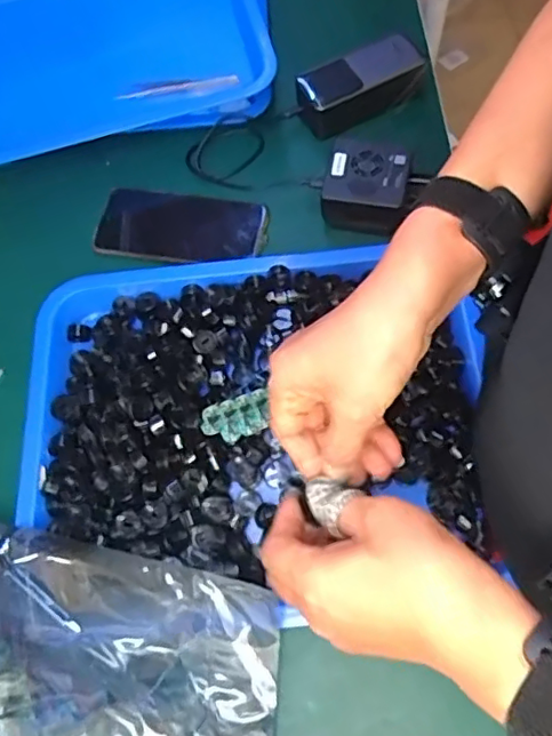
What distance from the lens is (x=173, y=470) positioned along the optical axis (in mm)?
522

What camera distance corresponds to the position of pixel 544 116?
0.331 metres

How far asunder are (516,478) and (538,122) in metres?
0.191

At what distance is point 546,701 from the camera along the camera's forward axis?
260 mm

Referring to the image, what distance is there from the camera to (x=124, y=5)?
0.681 metres

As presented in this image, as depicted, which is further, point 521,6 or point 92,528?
point 521,6

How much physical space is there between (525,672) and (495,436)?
0.460ft

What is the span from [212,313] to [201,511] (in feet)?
0.575

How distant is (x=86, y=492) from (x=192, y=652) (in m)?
0.148

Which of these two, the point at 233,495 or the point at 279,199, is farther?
the point at 279,199

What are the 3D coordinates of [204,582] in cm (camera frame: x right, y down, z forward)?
(-4.7, 13.9, 44.8)

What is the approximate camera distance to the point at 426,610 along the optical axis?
29.5 cm

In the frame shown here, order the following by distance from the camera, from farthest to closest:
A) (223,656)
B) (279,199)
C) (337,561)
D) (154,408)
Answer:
(279,199) > (154,408) > (223,656) > (337,561)

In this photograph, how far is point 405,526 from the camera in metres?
0.320

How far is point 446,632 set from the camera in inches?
11.33

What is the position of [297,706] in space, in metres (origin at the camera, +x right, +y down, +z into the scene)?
(0.016, 0.240, 0.494)

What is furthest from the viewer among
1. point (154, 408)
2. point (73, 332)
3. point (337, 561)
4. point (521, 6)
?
point (521, 6)

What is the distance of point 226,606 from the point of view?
17.49 inches

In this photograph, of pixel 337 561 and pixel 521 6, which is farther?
pixel 521 6

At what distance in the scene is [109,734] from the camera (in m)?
0.491

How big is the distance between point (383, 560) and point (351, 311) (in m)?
0.127

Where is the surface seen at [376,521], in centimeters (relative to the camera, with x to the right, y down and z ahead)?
(4.9, 7.4, 32.7)

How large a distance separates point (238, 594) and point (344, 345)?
0.635 ft
